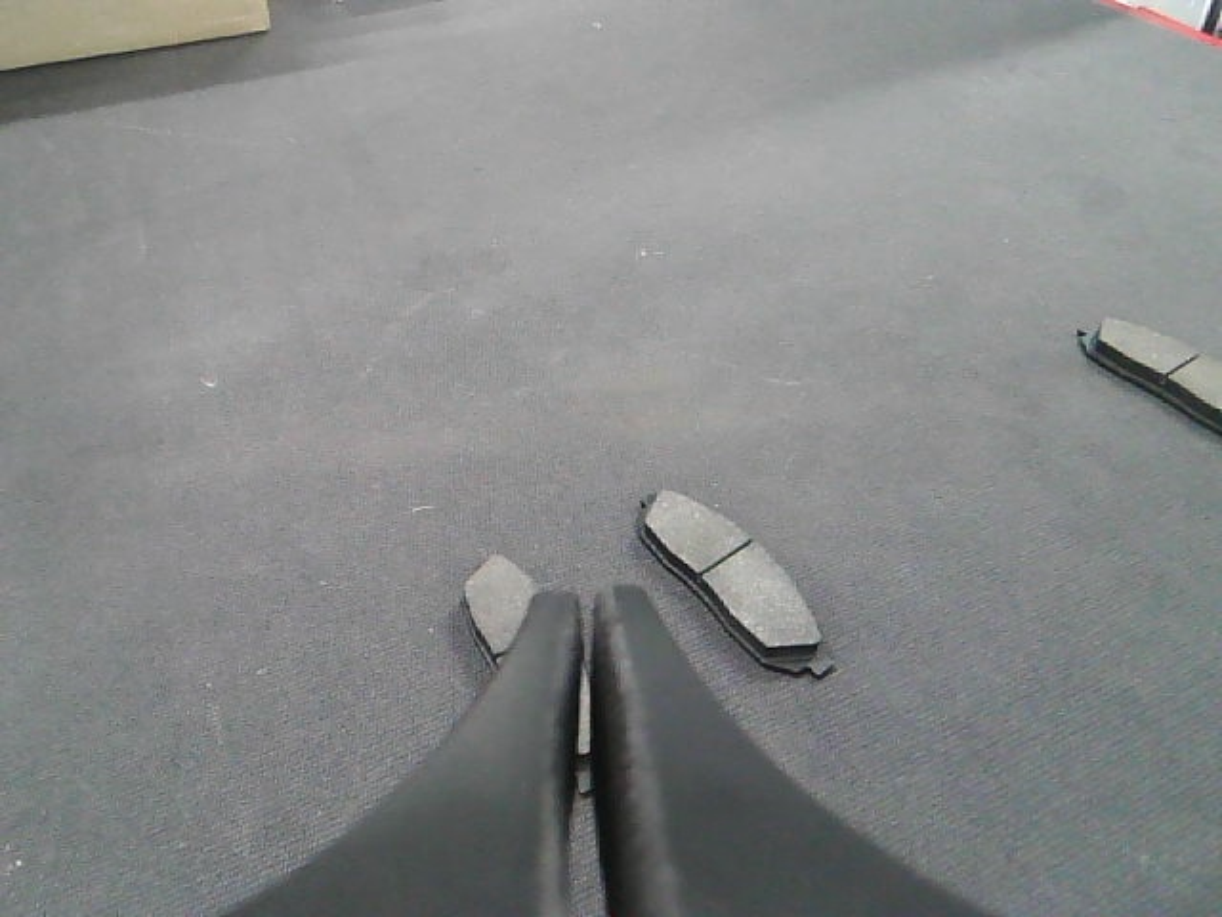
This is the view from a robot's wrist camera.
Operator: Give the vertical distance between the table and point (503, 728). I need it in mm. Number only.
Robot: 258
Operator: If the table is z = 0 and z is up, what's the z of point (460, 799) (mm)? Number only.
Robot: 266
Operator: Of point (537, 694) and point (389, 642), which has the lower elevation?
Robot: point (389, 642)
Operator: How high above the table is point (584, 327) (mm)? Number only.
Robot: 0
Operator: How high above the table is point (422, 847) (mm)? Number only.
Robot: 271
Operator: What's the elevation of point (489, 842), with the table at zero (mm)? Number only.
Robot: 270
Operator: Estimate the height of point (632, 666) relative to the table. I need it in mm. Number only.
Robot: 253
